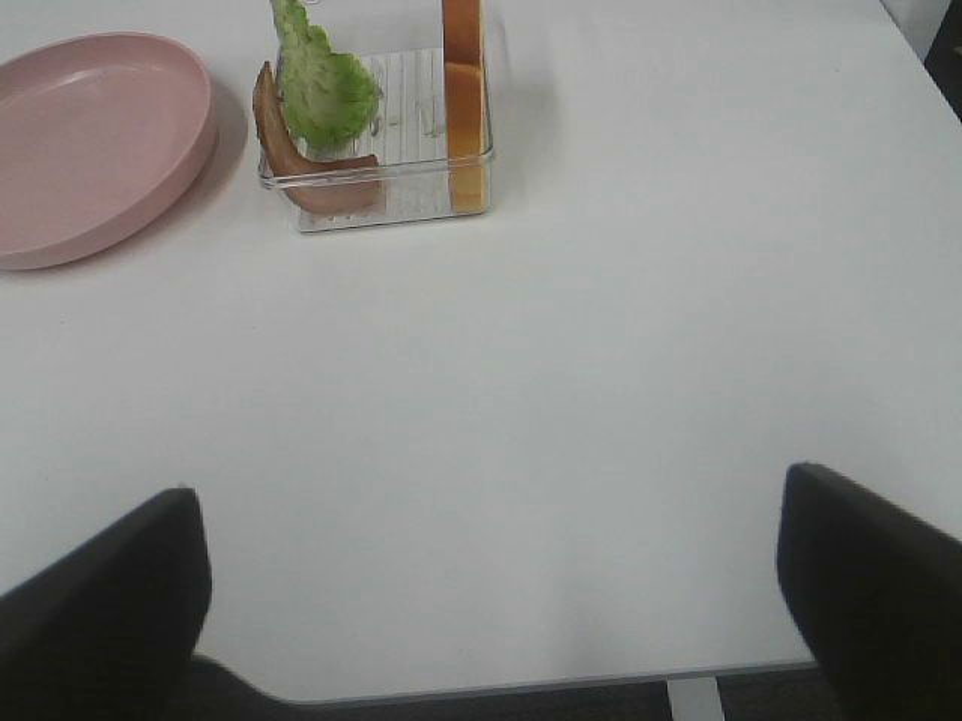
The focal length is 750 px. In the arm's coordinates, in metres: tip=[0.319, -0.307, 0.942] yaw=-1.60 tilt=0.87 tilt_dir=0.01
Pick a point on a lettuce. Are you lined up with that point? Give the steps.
Lettuce: at (325, 90)
Going straight down, the gripper lands at: (487, 662)
Offset right in the picture ≈ -0.101 m
Offset up in the picture ≈ 0.336 m
Picture right, in the arm's axes = (cos(yaw), sin(yaw)) = (cos(-1.60), sin(-1.60)) = (-0.029, -1.000)
Picture up, in the arm's axes = (-sin(yaw), cos(yaw)) = (1.000, -0.029)
Move = offset right · picture right + offset up · picture up = -0.101 · (-0.029, -1.000) + 0.336 · (1.000, -0.029) = (0.339, 0.091) m
New position = tip + move = (0.319, -0.307) + (0.339, 0.091) = (0.658, -0.216) m
Distance to move = √(0.339² + 0.091²) = 0.351 m
Lined up (within 0.02 m)? 0.351 ≥ 0.02, so no
